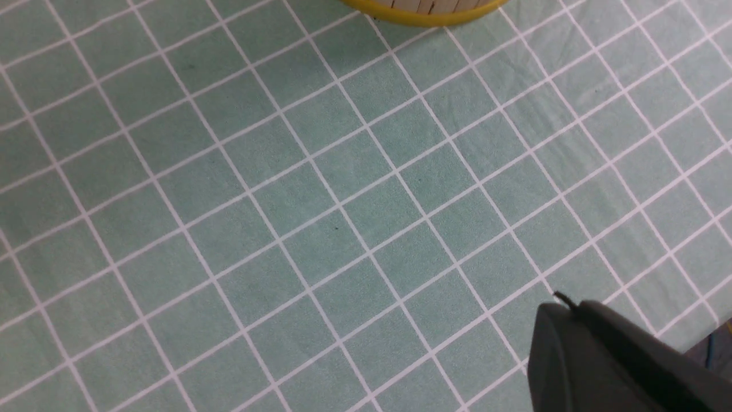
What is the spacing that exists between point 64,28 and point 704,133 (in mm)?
497

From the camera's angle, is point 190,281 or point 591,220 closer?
point 190,281

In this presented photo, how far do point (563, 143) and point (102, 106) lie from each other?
33.8cm

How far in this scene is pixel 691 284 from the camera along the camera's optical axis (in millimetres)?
387

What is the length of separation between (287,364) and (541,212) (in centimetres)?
21.2

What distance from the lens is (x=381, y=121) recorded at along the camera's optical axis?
385mm

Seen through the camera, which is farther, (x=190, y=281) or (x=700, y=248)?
(x=700, y=248)

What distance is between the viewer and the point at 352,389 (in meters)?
0.34

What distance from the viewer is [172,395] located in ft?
1.06

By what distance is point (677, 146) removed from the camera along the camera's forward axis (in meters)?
0.41

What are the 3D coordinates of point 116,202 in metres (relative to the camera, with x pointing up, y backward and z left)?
(0.007, -0.347, 0.169)

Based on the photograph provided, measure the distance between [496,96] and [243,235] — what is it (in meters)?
0.22

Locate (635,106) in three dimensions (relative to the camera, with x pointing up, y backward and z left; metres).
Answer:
(0.086, -0.417, -0.213)

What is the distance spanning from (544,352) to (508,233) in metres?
0.28

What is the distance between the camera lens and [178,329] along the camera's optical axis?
1.092 feet

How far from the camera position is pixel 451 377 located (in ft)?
1.14

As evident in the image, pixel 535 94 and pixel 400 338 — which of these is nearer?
pixel 400 338

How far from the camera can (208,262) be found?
0.34m

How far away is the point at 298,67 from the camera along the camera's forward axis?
0.39 m

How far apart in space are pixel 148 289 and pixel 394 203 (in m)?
0.17

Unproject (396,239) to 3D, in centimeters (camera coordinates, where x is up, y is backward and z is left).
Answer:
(-1.9, -36.6, -1.9)
